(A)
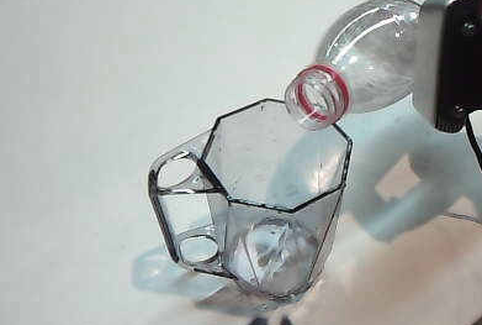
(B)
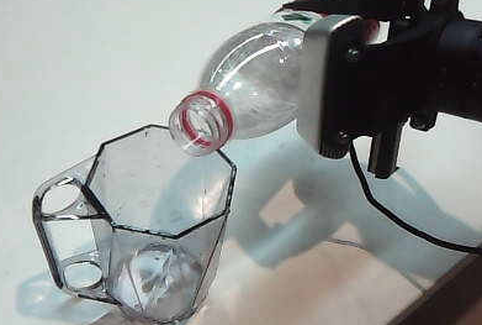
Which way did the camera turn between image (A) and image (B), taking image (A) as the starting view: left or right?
Right.
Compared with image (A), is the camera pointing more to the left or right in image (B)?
Right.
